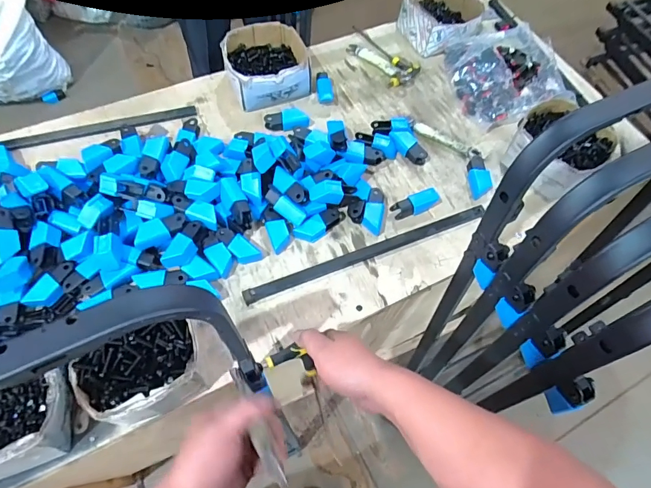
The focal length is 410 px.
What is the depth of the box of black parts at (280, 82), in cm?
86.6
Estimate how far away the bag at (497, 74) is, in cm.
91.5
